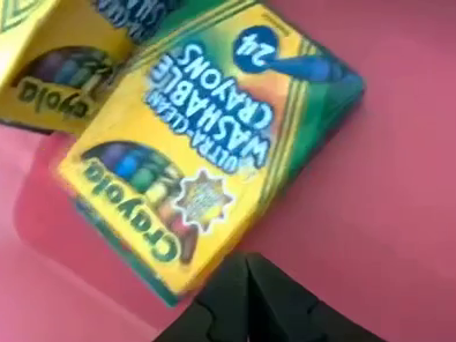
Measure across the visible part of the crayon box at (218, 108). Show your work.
Real span ≈ 9.3 cm
Endpoints: (107, 238), (290, 25)
Span in the image = sqrt((290 - 107)^2 + (238 - 25)^2) = 281 px
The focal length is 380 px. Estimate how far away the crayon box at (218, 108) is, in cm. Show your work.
Distance = focal length * real span / span in the image = 380 * 9.3 / 281 = 12.6 cm
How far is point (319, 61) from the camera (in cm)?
11.8
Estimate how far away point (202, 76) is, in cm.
12.4
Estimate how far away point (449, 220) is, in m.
0.14
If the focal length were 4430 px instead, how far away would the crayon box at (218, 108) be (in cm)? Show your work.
Distance = focal length * real span / span in the image = 4430 * 9.3 / 281 = 146.6 cm
